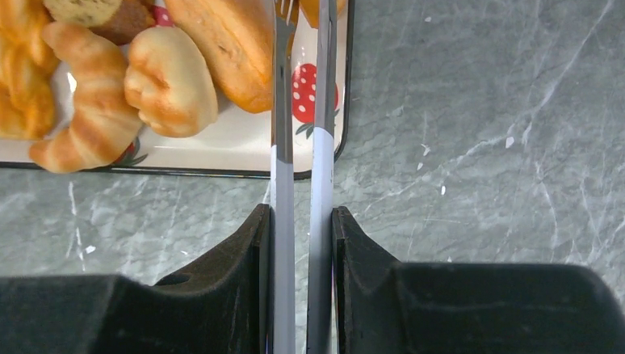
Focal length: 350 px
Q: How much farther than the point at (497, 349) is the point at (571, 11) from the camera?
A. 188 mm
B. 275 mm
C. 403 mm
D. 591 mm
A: B.
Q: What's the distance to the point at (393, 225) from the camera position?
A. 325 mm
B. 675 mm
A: A.
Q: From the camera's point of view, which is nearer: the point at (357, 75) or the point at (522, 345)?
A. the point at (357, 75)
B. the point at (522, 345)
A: B.
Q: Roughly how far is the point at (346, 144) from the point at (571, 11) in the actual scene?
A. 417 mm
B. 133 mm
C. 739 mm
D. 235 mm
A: D.
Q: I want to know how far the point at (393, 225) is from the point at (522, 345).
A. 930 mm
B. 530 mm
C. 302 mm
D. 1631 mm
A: C.
